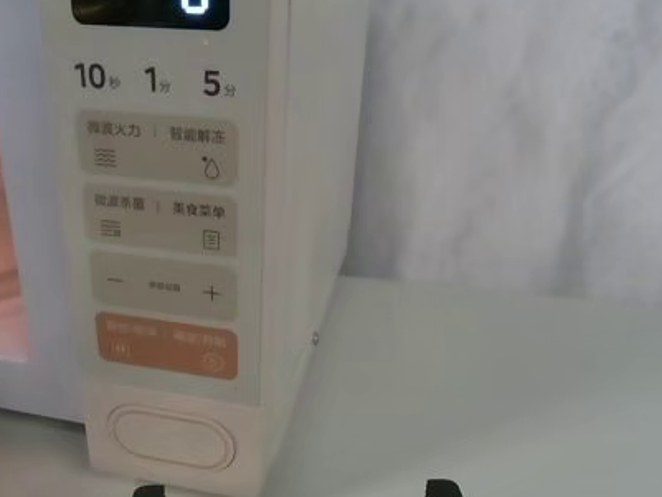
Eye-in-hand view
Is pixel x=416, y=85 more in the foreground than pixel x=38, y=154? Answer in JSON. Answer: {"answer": false}
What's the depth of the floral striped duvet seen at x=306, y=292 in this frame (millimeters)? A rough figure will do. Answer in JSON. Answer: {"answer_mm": null}
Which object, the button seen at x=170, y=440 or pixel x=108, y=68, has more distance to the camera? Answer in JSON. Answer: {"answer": "button seen at x=170, y=440"}
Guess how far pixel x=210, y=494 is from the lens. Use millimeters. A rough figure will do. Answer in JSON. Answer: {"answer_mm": 294}
